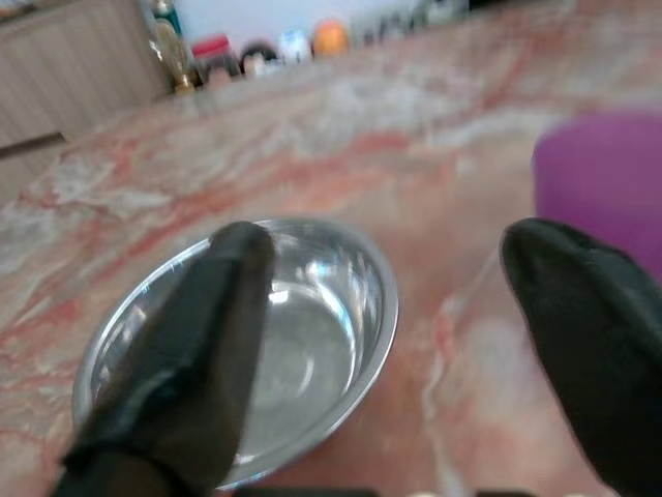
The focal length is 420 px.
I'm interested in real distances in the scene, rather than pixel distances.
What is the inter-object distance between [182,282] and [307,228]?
168 millimetres

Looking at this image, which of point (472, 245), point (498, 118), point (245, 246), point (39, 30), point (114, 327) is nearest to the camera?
point (245, 246)

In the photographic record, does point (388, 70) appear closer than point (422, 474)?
No

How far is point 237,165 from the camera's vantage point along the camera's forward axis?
1.523ft

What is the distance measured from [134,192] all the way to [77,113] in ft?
1.587

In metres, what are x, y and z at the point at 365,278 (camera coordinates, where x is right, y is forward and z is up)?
(0.018, 0.219, -0.018)

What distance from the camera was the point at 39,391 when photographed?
0.883 feet

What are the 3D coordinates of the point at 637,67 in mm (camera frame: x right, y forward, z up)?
(279, 379, 159)

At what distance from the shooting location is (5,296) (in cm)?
37.0

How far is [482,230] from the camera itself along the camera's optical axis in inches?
10.46

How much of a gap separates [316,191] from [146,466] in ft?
1.058

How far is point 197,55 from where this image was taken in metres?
0.947

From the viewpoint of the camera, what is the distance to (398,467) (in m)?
0.168

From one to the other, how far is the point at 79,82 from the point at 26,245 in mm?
539

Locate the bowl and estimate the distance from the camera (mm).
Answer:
(310, 343), 228 mm

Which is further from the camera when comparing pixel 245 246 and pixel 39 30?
pixel 39 30

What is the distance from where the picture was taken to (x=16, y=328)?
32.4 centimetres

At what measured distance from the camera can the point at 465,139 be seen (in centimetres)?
36.5
